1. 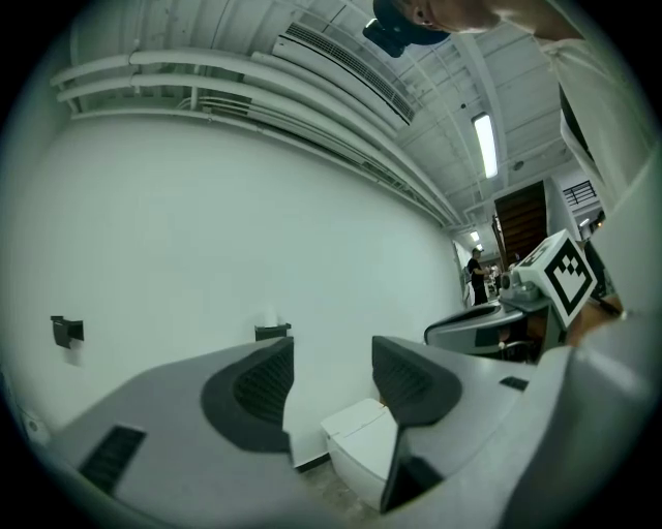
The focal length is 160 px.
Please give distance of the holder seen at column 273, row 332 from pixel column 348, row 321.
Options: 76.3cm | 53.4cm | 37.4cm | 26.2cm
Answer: 53.4cm
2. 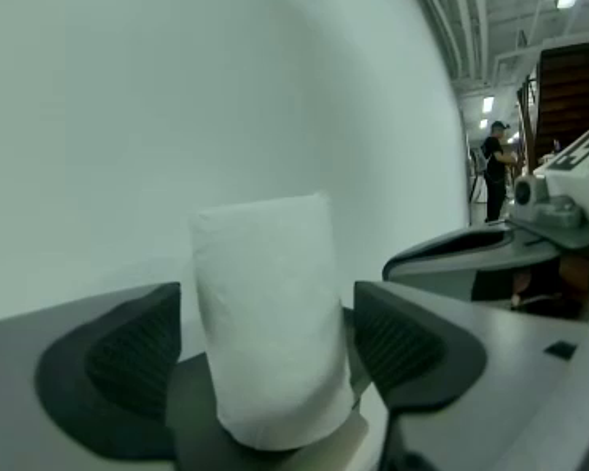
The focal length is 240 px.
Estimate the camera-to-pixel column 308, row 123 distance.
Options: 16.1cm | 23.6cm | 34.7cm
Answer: 23.6cm
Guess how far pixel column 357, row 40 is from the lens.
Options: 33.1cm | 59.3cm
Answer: 33.1cm
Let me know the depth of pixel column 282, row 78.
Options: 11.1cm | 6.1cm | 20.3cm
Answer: 20.3cm
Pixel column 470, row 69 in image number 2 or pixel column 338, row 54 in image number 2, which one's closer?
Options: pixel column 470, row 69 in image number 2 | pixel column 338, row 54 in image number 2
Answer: pixel column 338, row 54 in image number 2
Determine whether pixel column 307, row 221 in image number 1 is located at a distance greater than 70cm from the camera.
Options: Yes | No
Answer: Yes
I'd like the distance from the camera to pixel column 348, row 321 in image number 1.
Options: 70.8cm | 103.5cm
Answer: 103.5cm
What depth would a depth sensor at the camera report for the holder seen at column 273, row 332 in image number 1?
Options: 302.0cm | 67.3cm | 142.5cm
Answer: 67.3cm
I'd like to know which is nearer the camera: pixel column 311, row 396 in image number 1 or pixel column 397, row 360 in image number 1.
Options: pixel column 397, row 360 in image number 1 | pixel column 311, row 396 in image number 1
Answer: pixel column 397, row 360 in image number 1
